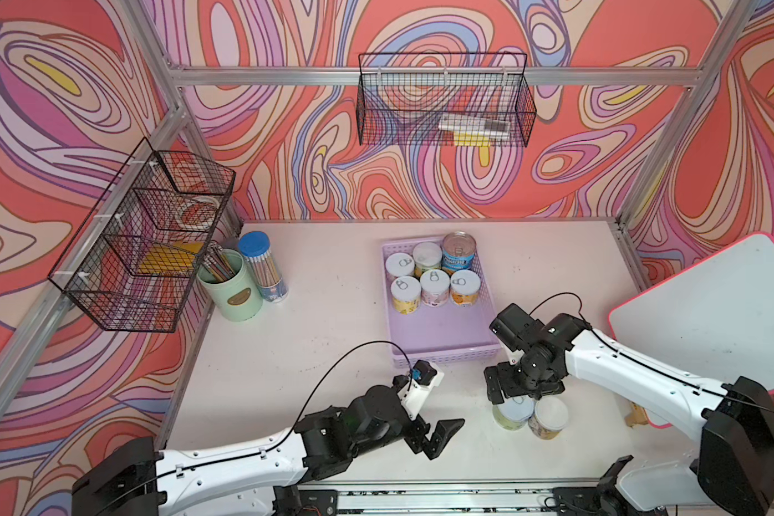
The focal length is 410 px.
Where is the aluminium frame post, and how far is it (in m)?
(704, 87), 0.916 m
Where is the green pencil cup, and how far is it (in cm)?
(224, 276), 93.7 cm
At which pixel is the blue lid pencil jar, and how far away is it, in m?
(255, 248), 0.901 m
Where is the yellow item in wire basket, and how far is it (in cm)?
(176, 258), 72.5 cm
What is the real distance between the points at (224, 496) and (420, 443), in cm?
29.7
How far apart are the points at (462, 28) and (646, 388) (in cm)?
76.8
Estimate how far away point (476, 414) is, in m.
0.878
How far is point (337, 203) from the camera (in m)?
1.215
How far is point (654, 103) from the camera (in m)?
0.981
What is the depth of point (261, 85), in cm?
94.6
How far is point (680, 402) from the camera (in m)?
0.461
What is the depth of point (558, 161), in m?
1.119
